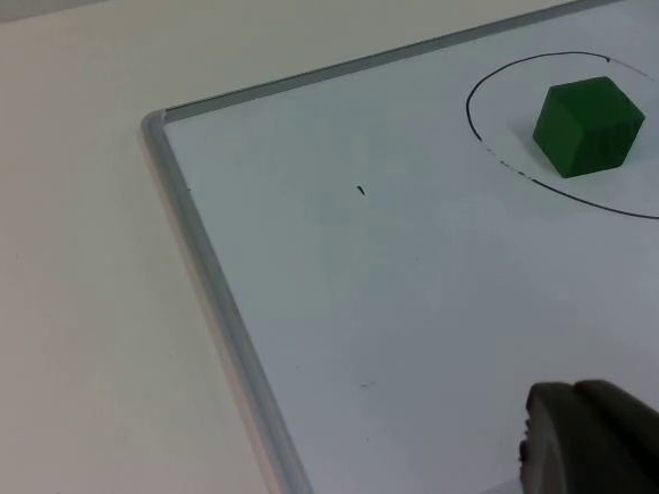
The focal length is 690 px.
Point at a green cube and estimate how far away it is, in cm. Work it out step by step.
Position in the image: (588, 125)
Edge pixels: (578, 80), (598, 170)
Span in pixels = √((598 − 578)² + (170 − 80)²) = 92 px
True span ≈ 6.8 cm
Depth = focal length × true span ÷ span in pixels = 690 × 6.8 ÷ 92 = 51.0 cm
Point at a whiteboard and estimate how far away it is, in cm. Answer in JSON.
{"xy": [387, 296], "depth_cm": 46.0}
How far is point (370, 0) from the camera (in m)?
0.707
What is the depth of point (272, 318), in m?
0.451
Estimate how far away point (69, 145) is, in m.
0.567
